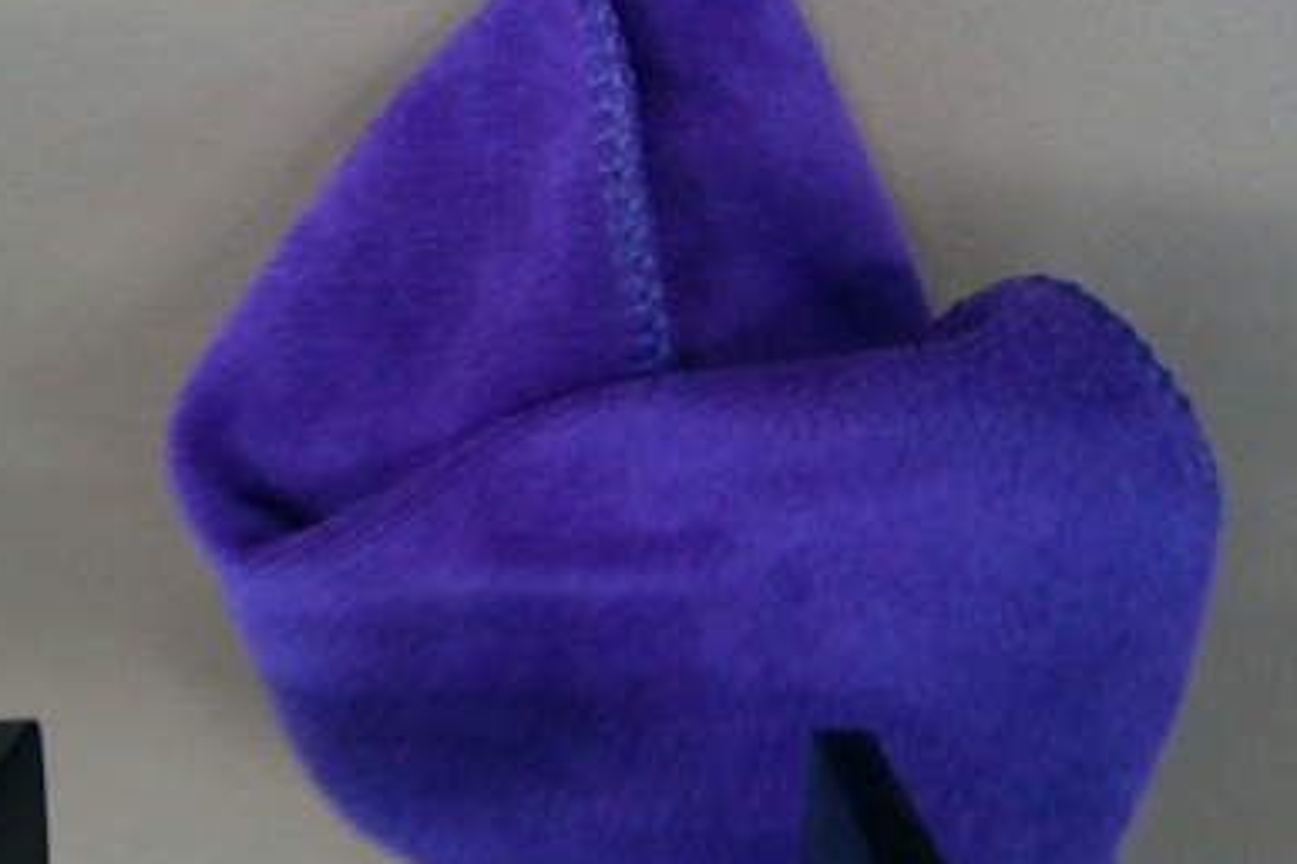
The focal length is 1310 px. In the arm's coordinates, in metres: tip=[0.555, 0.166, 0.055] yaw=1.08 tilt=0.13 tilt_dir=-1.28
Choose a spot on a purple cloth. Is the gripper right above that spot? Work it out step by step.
Purple cloth: at (596, 472)
Spot straight below the gripper: (456, 692)
Error right in the picture ~ 0.019 m
Error up in the picture ~ 0.030 m
Picture right, in the arm's axes = (cos(yaw), sin(yaw)) = (cos(1.08), sin(1.08)) = (0.471, 0.882)
Picture up, in the arm's axes = (-sin(yaw), cos(yaw)) = (-0.882, 0.471)
Move = error right * picture right + error up * picture up = 0.019 * (0.471, 0.882) + 0.030 * (-0.882, 0.471) = (-0.018, 0.031) m
New position = tip + move = (0.555, 0.166) + (-0.018, 0.031) = (0.537, 0.197) m
Length of the move = sqrt((-0.018)**2 + 0.031**2) = 0.036 m
Lined up (within 0.02 m)? 0.036 >= 0.02, so no
